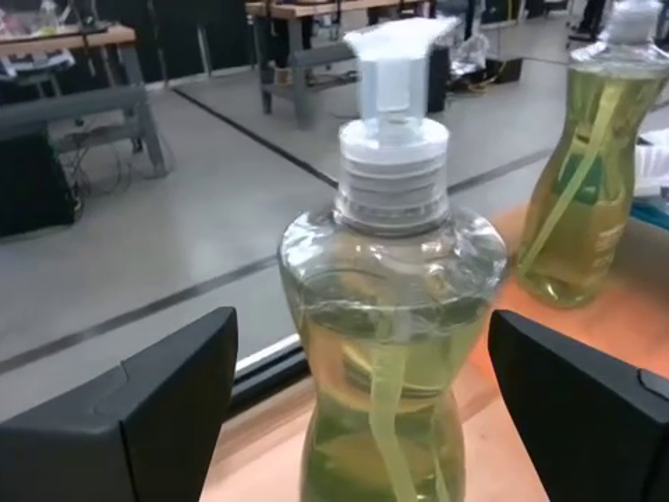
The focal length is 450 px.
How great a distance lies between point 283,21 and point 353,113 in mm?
898

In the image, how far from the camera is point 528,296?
399 millimetres

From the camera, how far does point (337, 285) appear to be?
0.395ft

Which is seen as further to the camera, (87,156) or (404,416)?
(87,156)

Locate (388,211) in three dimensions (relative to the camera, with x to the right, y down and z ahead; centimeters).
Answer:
(1.4, -1.0, 11.6)

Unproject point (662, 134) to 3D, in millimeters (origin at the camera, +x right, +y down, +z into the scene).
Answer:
(339, -120, 466)

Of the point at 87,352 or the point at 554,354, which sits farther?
the point at 87,352

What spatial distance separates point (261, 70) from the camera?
391.7 cm

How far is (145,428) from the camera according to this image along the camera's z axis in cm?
6.2

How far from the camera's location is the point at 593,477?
0.238 ft

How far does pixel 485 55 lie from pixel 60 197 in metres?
3.779

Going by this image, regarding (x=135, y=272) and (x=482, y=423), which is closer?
(x=482, y=423)

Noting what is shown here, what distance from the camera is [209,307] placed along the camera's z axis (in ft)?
6.015

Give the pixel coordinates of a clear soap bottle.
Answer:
(390, 321)

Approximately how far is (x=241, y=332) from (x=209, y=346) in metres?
1.667

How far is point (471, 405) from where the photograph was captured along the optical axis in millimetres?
311

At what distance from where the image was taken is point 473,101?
3.956 meters

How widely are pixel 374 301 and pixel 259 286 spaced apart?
1.850 m
